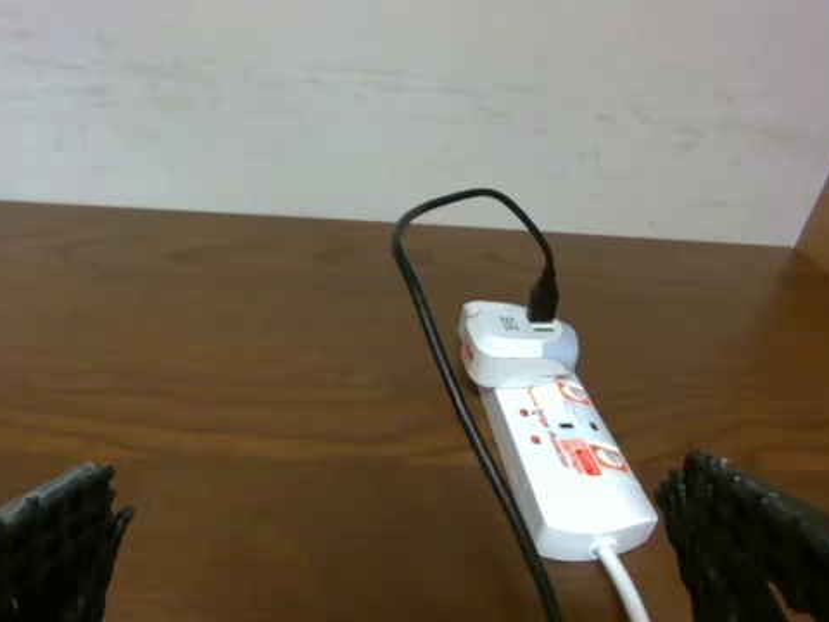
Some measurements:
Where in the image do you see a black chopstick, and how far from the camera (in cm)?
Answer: The camera can't see the black chopstick from here.
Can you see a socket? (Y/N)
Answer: Y
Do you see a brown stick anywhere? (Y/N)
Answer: N
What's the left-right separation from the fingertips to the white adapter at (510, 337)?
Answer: right: 8.1 centimeters
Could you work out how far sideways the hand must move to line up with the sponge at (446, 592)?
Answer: I'd need a view that shows the sponge, and this one doesn't.
